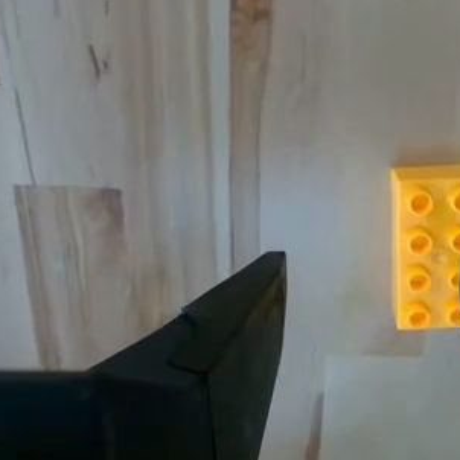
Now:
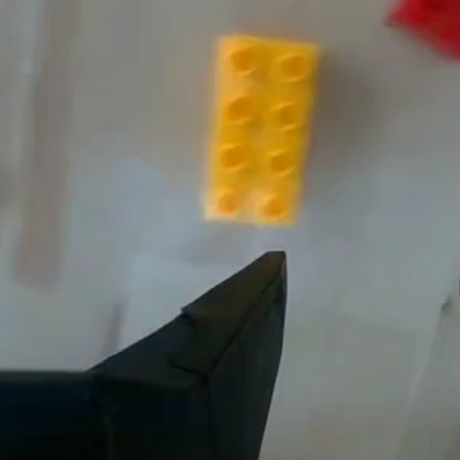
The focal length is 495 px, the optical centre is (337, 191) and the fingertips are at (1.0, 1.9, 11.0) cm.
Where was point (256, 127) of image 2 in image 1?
[435, 255]
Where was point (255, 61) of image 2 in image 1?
[428, 204]
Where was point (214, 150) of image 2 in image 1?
[399, 273]
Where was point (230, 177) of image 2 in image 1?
[417, 295]
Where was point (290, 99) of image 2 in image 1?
out of view
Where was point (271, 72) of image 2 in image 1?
[444, 210]
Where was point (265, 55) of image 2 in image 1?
[437, 197]
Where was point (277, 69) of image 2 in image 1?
[449, 207]
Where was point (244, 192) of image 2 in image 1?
[431, 306]
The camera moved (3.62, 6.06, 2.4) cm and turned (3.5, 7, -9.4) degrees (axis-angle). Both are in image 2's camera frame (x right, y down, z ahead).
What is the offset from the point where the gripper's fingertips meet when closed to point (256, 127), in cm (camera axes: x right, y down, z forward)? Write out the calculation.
In image 1: (435, 255)
Lens distortion: small
With the camera's turn undone = (435, 255) rotated by (-3.5, -7, 9.4) degrees = (360, 295)
Shift in y = 295 - 127 = 168 px
Pixels from centre = 295 - 191 = 104 px
Depth = (focal length · move down - pixels from centre · move ahead) / shift = (495 · 6.06 - 104 · 2.4) / 168 = (2999.7 - 249.6) / 168 = 2750.1 / 168 = 16.4 cm
Right of the camera = (x - centre x) · depth / focal length = (256 - 337) · 16.4 / 495 = -2.7 cm
Down from the camera = (y - centre y) · depth / focal length = (127 - 191) · 16.4 / 495 = -2.1 cm
Offset = (right, down, depth) - fingertips = (-2.7, -2.1, 16.4) - (1.0, 1.9, 11.0) = (-3.7, -4.0, 5.4) cm
Would closing now pinch that exact spot? no
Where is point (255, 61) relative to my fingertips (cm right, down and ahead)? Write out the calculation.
In image 1: (428, 204)
Lens distortion: small
With the camera's turn undone = (428, 204) rotated by (-3.5, -7, 9.4) degrees = (361, 243)
Shift in y = 243 - 61 = 182 px
Pixels from centre = 243 - 191 = 52 px
Depth = (focal length · move down - pixels from centre · move ahead) / shift = (495 · 6.06 - 52 · 2.4) / 182 = (2999.7 - 124.8) / 182 = 2874.9 / 182 = 15.8 cm
Right of the camera = (x - centre x) · depth / focal length = (255 - 337) · 15.8 / 495 = -2.6 cm
Down from the camera = (y - centre y) · depth / focal length = (61 - 191) · 15.8 / 495 = -4.1 cm
Offset = (right, down, depth) - fingertips = (-2.6, -4.1, 15.8) - (1.0, 1.9, 11.0) = (-3.6, -6.0, 4.8) cm
Would closing now pinch that exact spot? no
